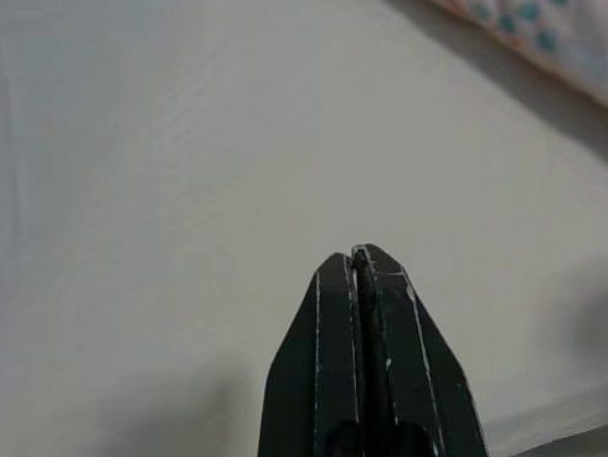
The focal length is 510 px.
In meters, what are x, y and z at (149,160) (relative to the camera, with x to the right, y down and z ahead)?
(-0.139, -0.061, 0.455)

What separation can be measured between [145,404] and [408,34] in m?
0.367

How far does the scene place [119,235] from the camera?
1.406 ft

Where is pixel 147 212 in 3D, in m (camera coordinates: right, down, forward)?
(-0.134, -0.013, 0.431)

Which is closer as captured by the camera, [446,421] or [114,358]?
[446,421]

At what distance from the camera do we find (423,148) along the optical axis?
0.386 m

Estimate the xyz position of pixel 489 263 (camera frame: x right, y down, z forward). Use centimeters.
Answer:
(12.7, 2.4, 33.9)

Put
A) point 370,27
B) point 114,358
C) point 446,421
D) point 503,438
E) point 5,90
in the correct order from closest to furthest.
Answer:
point 446,421, point 503,438, point 114,358, point 370,27, point 5,90

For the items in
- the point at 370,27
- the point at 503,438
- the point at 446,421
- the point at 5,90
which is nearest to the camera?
the point at 446,421

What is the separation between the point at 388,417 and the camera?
0.067m

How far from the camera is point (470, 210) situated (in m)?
0.358

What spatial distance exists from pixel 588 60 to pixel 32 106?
0.525 meters

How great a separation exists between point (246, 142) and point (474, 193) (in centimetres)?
19.5

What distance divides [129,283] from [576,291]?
32.8 cm

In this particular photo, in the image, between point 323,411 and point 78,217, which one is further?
point 78,217

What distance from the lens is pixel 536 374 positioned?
0.309 m

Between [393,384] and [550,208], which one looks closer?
[393,384]

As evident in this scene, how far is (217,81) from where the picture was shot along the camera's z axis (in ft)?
1.556

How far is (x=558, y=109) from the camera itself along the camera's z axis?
37.0 centimetres

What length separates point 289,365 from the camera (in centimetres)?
7.6

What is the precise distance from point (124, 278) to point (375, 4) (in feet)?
1.085

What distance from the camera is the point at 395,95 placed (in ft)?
1.354

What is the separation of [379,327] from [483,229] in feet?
0.975
